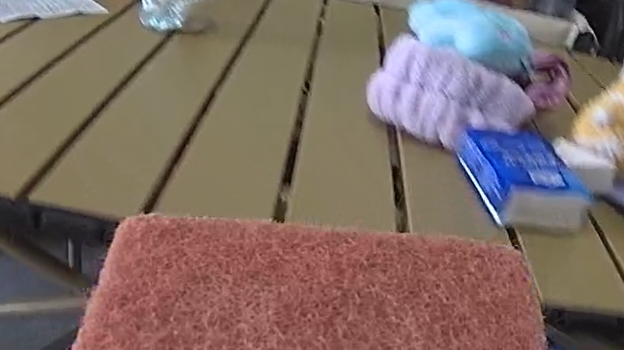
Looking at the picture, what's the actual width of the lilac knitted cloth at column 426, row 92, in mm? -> 58 mm
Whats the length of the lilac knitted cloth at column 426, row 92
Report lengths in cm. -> 9.3 cm
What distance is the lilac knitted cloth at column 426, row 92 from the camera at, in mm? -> 413 mm
